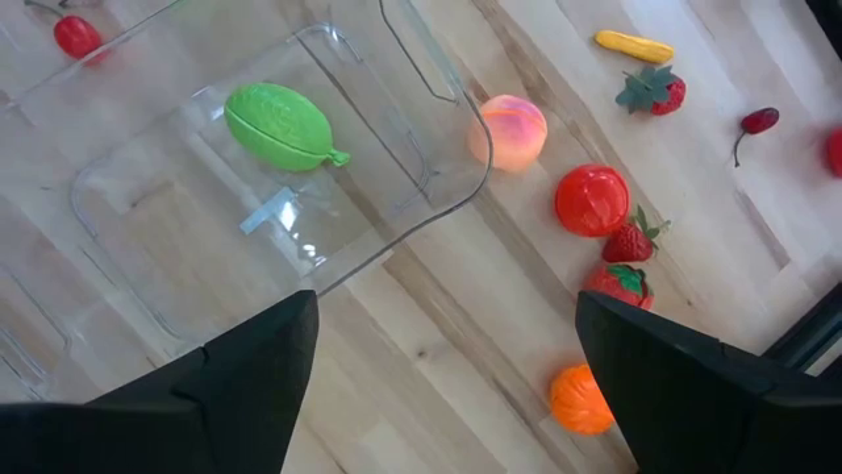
Q: Is the red tomato located at (592, 195) too wide for the jaws at an opening of 7 cm?
A) No B) Yes
A: A
Q: Looking at the picture, is the red tomato located at (592, 195) down or up from the pink-orange peach? Just say which.
A) up B) down
A: B
Q: Would the red tomato located at (592, 195) have to shift to the right or to the left to be centred horizontally in the shot?
A) left B) right
A: A
